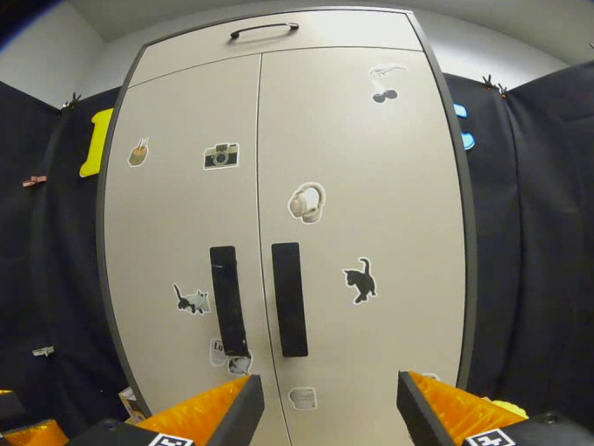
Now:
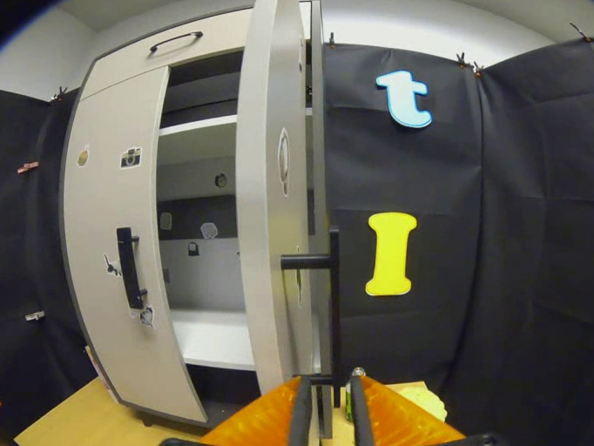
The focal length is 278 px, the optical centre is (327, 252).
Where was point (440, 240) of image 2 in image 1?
[484, 259]
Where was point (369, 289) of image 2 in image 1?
hidden
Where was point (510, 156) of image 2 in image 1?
[543, 174]
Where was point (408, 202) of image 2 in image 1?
hidden
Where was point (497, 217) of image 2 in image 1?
[536, 232]
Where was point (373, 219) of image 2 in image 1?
hidden
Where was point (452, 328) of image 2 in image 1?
[501, 340]
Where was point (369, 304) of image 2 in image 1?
hidden
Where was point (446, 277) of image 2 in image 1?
[495, 291]
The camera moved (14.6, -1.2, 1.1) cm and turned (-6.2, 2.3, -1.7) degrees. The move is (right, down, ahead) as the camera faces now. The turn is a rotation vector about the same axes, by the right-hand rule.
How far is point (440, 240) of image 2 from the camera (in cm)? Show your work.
Match in image 1: (484, 259)
Lens distortion: too large to triangulate
Depth by eye: about 78.5 cm
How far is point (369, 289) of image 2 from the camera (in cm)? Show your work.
Match in image 1: hidden, so can't triangulate
Depth by eye: about 80.2 cm
